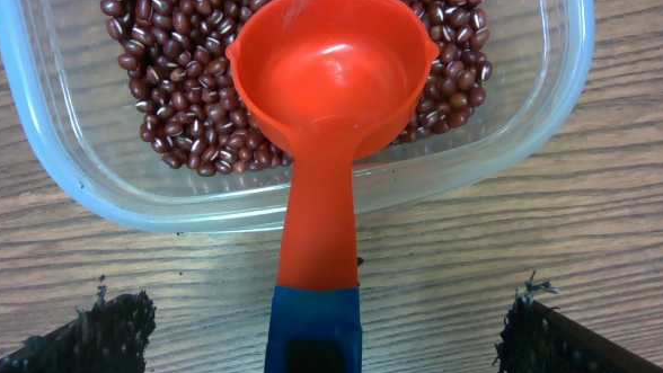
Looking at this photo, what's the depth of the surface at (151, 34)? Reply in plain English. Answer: The distance between the lens and the surface at (151, 34) is 13.2 cm.
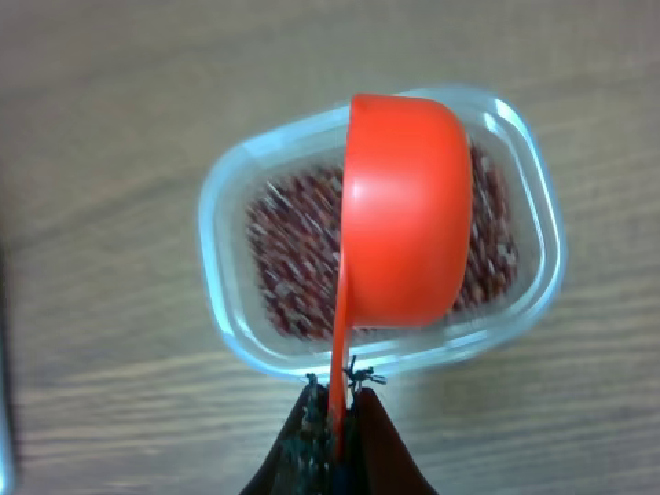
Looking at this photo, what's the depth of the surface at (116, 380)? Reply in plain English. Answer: The distance between the lens and the surface at (116, 380) is 29.1 cm.
